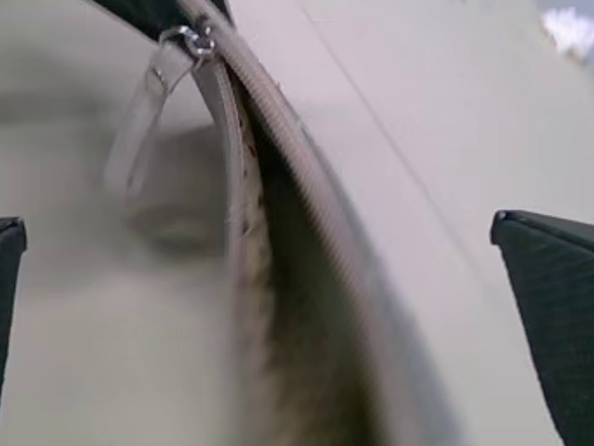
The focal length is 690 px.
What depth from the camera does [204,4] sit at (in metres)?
0.178

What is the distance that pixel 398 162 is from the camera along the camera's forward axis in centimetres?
38.7

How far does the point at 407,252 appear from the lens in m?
0.333

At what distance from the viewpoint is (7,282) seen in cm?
9.0

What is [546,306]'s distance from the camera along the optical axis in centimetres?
9.5

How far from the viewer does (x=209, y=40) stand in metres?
0.171

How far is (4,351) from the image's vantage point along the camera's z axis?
0.088m
